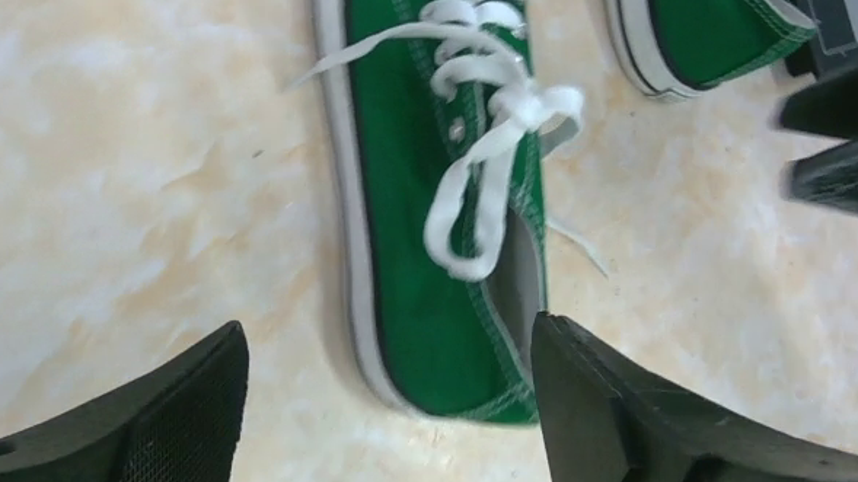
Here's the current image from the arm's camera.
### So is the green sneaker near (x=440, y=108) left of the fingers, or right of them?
right

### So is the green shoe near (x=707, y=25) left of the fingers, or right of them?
right

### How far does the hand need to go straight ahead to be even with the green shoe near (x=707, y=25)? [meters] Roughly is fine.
0.19 m

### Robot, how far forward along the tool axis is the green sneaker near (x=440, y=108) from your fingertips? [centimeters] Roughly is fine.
11 cm

